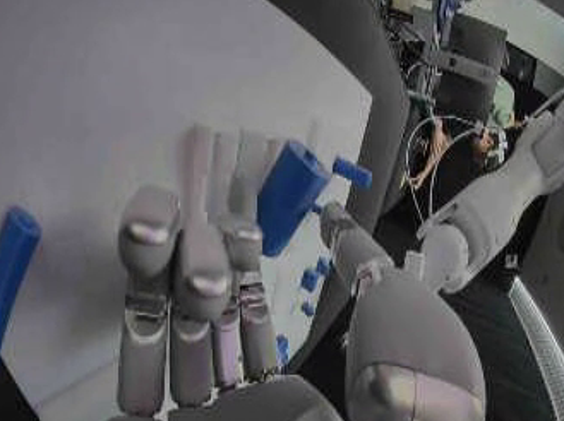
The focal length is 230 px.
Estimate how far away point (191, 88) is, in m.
0.10
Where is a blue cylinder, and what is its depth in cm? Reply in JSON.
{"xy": [297, 177], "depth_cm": 14.4}
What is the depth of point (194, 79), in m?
0.10
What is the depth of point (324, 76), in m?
0.18
